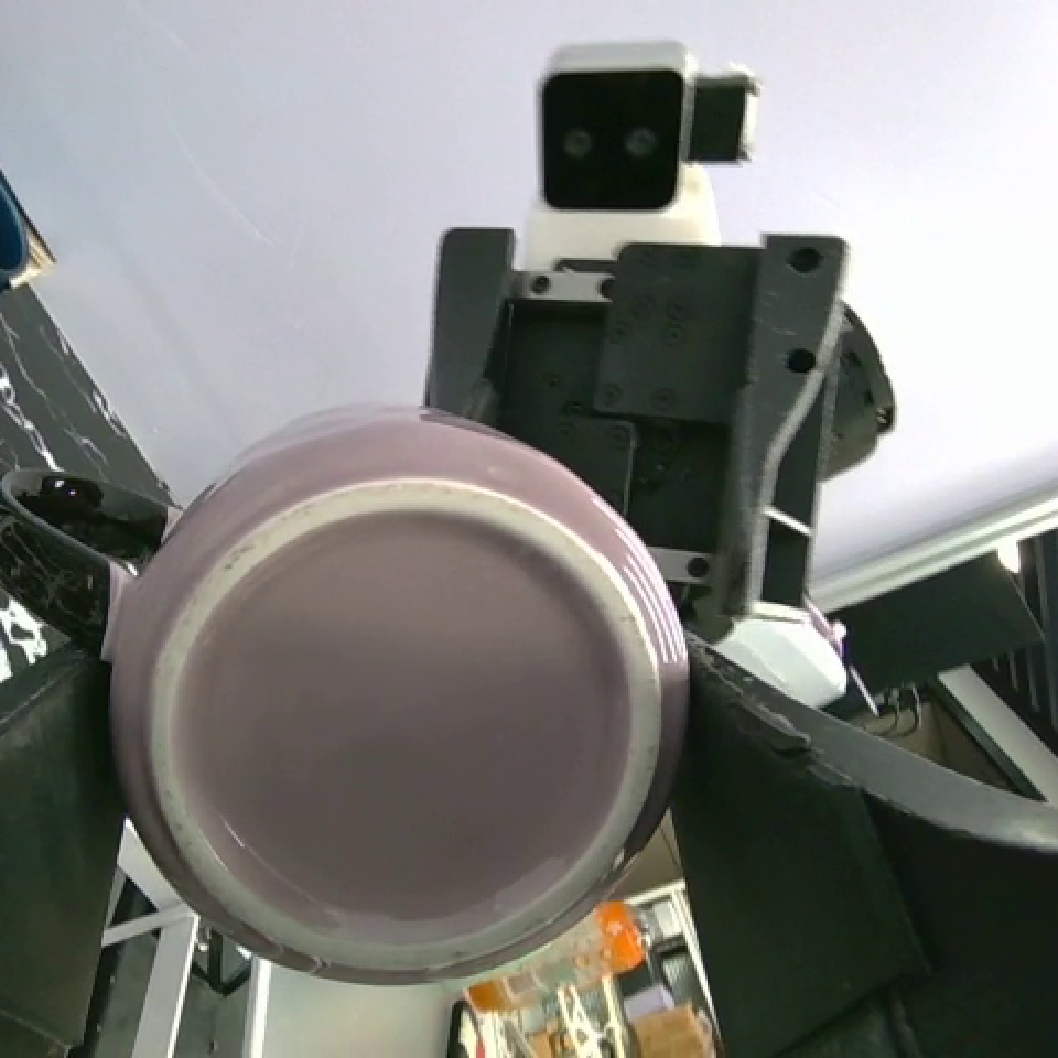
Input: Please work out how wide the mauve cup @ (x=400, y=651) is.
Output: About 0.076 m.
